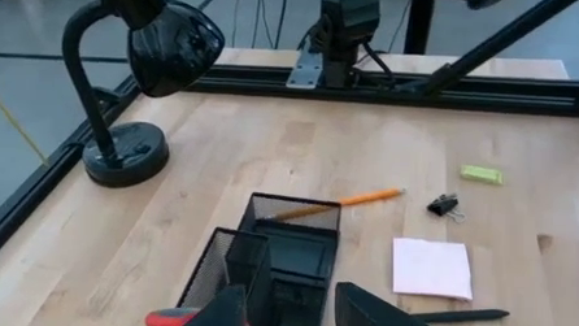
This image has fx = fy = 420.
- To aim at the red-handled scissors at (168, 318), must I shift up or down in what my camera sees?
A. up
B. down
- B
- The binder clip at (442, 207) left of the gripper?
A. Yes
B. No
- B
- Is the black organizer at (246, 264) on the gripper's right or left side?
A. left
B. right
- A
- The red-handled scissors at (168, 318), left or right of the fingertips, and how much?
A. left: 6 centimeters
B. right: 6 centimeters
- A
